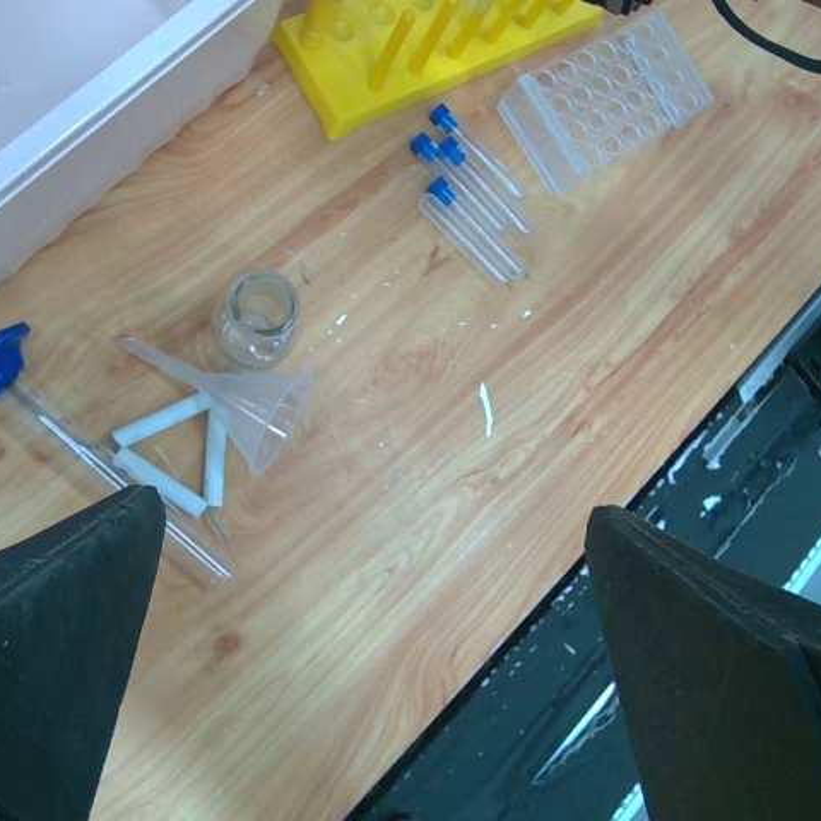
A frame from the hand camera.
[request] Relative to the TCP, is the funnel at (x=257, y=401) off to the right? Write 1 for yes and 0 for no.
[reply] 0
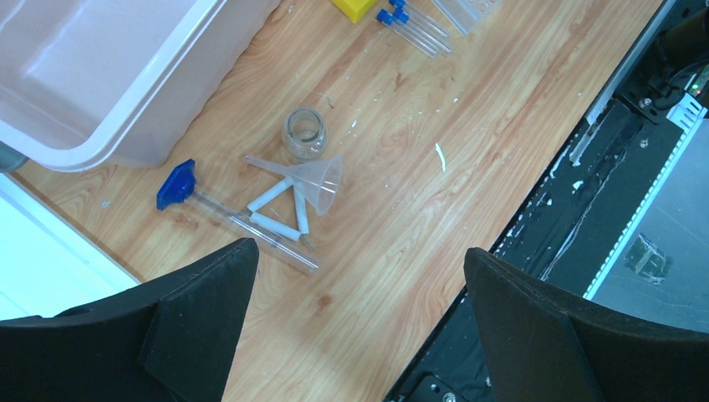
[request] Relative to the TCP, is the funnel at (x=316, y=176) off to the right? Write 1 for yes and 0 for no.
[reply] 0
